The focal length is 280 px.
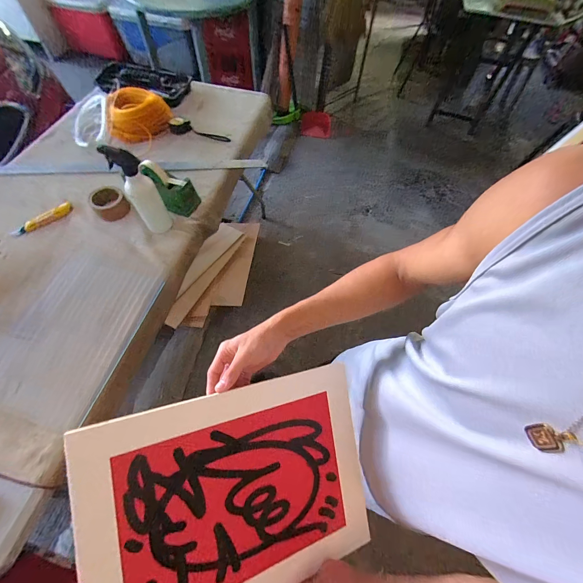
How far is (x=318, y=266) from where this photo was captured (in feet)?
6.09

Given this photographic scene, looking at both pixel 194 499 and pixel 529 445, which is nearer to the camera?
pixel 529 445

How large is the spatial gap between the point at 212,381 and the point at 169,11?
2594 millimetres

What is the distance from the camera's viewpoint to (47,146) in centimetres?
100.4

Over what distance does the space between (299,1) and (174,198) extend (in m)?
1.94

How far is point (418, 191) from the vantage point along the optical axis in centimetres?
198.6

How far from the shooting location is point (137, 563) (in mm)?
317

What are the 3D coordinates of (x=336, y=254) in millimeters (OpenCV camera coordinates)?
(318, -260, 1972)

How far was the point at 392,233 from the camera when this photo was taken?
75.98 inches

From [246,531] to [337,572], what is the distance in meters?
0.14

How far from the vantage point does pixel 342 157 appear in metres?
1.93

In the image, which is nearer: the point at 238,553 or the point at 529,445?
the point at 529,445

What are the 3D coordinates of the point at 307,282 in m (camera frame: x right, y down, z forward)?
(0.099, -0.053, 1.759)

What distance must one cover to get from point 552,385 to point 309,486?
0.36m

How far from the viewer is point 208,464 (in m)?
0.36

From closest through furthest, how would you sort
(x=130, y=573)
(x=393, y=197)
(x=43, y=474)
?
(x=130, y=573) < (x=43, y=474) < (x=393, y=197)

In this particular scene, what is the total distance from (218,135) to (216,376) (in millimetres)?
974

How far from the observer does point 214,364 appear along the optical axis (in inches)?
15.63

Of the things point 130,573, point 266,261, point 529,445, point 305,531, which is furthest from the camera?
point 266,261

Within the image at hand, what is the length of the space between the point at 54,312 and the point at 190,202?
0.46 m

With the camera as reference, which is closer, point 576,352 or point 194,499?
point 576,352

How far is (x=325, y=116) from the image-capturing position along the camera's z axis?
235.0 cm

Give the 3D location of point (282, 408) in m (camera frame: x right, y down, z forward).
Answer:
(-0.013, 0.171, 0.408)
